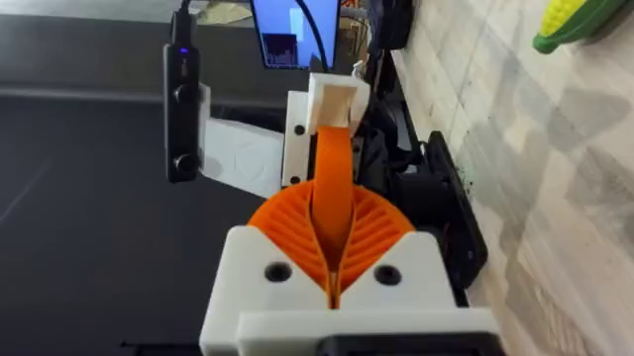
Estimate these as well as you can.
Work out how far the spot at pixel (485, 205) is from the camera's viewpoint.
0.35 metres

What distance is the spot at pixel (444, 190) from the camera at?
0.41 metres

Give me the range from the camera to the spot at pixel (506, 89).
0.33 metres

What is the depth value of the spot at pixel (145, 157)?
3.16 metres

